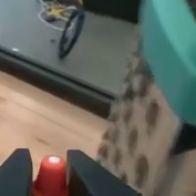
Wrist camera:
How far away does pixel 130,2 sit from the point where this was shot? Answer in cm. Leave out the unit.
239.2
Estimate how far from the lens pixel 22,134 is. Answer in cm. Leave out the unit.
33.3
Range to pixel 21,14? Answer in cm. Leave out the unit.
245.8
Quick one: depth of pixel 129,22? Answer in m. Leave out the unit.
2.478
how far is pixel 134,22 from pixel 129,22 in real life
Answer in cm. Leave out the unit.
3.5
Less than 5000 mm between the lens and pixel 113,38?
Yes.
